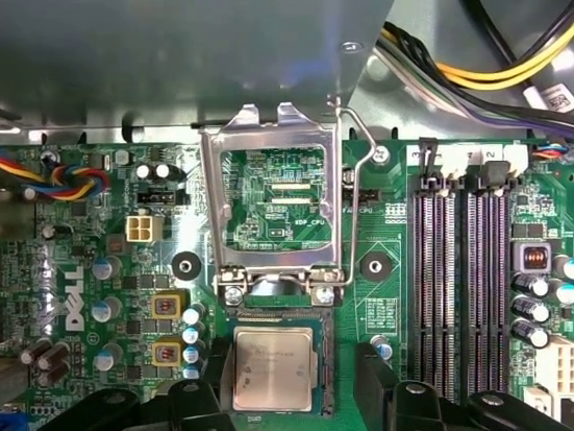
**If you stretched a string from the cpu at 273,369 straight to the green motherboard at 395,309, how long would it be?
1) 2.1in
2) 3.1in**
1

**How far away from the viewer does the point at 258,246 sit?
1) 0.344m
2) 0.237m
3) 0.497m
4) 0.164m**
4

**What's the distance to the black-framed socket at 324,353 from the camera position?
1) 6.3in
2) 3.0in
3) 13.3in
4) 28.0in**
1

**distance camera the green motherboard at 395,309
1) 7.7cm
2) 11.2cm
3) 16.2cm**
3

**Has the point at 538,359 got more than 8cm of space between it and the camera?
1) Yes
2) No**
1

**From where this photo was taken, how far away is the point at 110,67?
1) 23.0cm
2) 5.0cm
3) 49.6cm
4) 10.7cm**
4

